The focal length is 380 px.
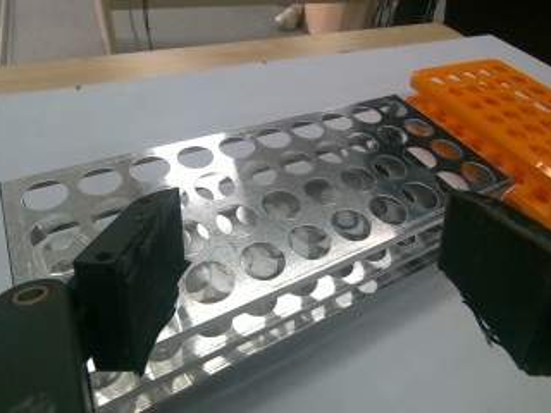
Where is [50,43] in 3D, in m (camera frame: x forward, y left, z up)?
(1.837, 1.116, 0.809)

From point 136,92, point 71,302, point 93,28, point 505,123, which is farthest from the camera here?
point 93,28

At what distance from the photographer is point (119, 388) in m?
0.14

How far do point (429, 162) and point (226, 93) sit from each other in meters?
0.23

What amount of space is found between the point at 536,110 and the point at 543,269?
327 mm

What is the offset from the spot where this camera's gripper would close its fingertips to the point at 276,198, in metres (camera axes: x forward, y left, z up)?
(0.067, 0.009, 0.006)

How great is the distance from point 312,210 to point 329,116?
0.289 ft

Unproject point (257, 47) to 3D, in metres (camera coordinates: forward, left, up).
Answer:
(0.505, 0.025, 0.216)

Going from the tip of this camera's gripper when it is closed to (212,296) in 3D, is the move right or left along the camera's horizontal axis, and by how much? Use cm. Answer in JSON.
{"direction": "left", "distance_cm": 3.3}

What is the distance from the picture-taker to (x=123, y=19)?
4.914 feet

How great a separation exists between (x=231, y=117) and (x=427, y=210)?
217 millimetres

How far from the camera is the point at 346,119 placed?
23.7 cm

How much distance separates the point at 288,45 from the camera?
1.703ft

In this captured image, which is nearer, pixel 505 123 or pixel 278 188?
pixel 278 188

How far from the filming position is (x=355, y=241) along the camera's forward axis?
0.17 meters

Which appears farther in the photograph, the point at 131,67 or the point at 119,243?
the point at 131,67

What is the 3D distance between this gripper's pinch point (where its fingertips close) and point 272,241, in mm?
52

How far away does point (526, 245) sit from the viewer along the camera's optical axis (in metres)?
0.07

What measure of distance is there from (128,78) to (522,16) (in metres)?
1.20

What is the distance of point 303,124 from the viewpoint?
22.5cm

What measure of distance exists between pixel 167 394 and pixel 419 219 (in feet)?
0.47

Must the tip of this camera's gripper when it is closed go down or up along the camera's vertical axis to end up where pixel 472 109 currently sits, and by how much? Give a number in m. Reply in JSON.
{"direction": "up", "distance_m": 0.084}

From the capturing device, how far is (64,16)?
6.803 feet

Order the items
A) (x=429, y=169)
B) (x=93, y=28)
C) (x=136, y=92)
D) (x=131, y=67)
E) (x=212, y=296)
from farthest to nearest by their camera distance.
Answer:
(x=93, y=28) → (x=131, y=67) → (x=136, y=92) → (x=429, y=169) → (x=212, y=296)

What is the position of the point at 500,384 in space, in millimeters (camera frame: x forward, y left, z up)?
(204, -123, -98)

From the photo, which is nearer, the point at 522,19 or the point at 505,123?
the point at 505,123

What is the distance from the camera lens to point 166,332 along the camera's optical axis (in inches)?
5.06
